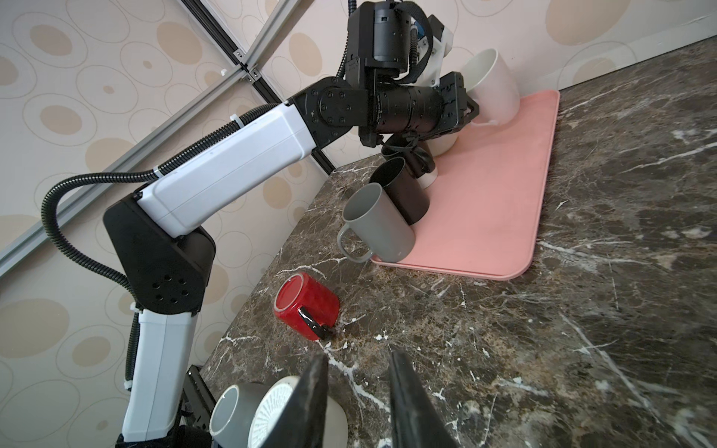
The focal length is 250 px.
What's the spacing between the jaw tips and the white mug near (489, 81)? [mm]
427 millimetres

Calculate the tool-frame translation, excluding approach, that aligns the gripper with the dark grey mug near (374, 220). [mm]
Right by 29 millimetres and down by 83 millimetres

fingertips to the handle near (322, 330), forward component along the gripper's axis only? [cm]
22 centimetres

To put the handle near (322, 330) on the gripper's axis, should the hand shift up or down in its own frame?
Down

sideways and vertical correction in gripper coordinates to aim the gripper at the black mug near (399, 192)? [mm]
Right by 76 millimetres and down by 64 millimetres

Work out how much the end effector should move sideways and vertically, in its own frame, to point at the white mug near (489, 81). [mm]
Right by 203 millimetres and up by 94 millimetres

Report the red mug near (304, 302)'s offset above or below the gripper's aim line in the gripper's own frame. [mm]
Down by 206 millimetres

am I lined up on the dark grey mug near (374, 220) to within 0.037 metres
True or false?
False

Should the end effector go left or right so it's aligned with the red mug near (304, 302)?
Left

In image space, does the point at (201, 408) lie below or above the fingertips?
Below

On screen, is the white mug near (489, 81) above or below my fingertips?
Above

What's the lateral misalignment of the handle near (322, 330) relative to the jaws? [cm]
Left by 5 centimetres

